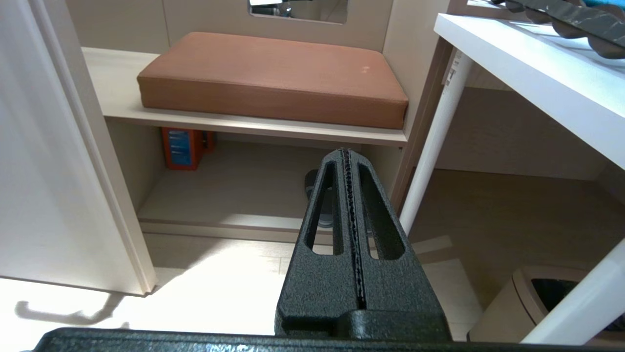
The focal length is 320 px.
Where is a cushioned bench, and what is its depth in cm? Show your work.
Position in the image: (273, 73)
Opposite edges: (146, 67), (402, 90)
Size in the image = √((402 - 146)² + (90 - 67)²) = 257 px
Physical size ≈ 66.2 cm
Distance = focal length × physical size / size in the image = 320 × 66.2 / 257 = 82.4 cm
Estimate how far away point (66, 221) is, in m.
0.701
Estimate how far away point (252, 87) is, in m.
0.768
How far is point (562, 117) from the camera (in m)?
0.286
